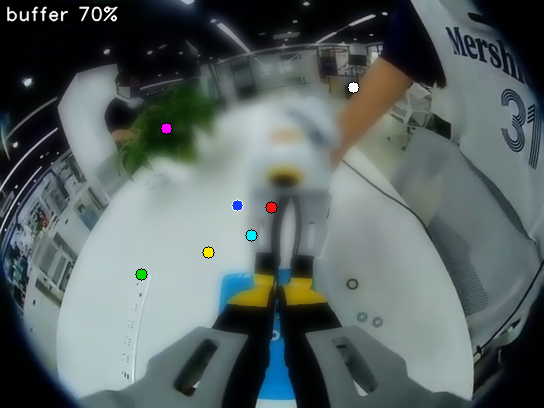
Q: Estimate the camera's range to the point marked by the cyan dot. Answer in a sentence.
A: From where the picture was taken, the point marked by the cyan dot is about 179mm away.
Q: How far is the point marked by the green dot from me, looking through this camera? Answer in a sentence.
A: From where the picture was taken, the point marked by the green dot is about 306mm away.
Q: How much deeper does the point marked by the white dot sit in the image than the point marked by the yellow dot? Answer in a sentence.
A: The depth of the point marked by the white dot exceeds that of the point marked by the yellow dot by 3487mm.
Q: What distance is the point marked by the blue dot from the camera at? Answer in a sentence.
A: The z-distance from the camera to the point marked by the blue dot is 419mm.
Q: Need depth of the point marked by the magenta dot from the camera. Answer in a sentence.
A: From the viewpoint of this photo, the point marked by the magenta dot is 402mm away.
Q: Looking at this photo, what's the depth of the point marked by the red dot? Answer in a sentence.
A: Looking through the camera, the point marked by the red dot is about 180mm away.
